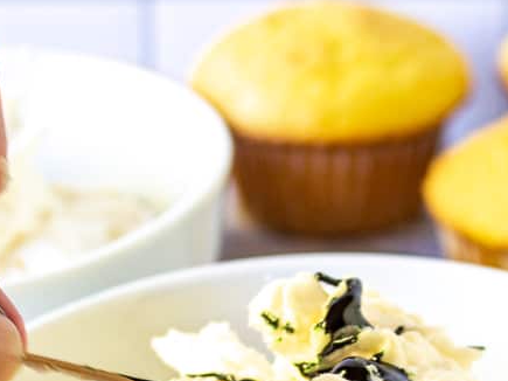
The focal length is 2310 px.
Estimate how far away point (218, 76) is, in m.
0.642
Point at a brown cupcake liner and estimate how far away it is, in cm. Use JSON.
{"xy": [333, 181], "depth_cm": 63.5}
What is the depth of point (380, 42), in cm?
64.4
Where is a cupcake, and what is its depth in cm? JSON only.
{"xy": [331, 112], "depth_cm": 62.8}
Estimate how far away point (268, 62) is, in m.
0.638
